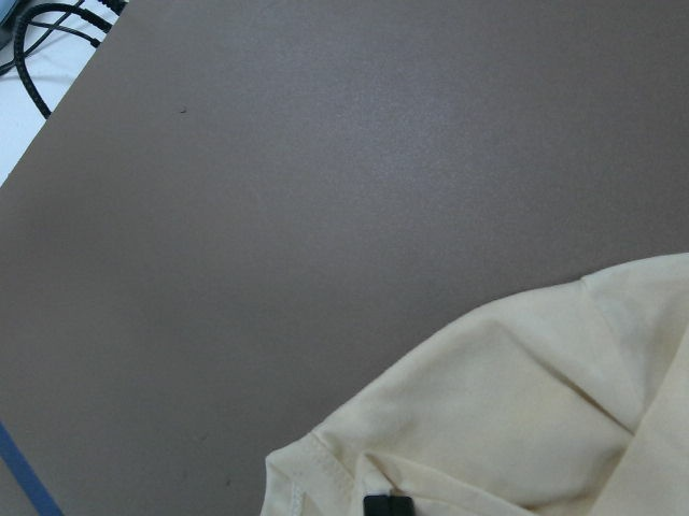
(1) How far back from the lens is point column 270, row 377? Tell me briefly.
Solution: About 0.208 m from the camera.
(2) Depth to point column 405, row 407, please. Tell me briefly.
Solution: Close to 0.186 m.
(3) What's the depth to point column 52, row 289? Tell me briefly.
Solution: I'd say 0.257 m.
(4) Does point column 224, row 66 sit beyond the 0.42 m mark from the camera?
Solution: No
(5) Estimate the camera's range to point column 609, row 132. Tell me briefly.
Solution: 0.183 m, roughly.
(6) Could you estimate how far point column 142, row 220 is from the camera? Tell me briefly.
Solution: Somewhere near 0.247 m.
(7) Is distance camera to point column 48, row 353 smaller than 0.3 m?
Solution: Yes
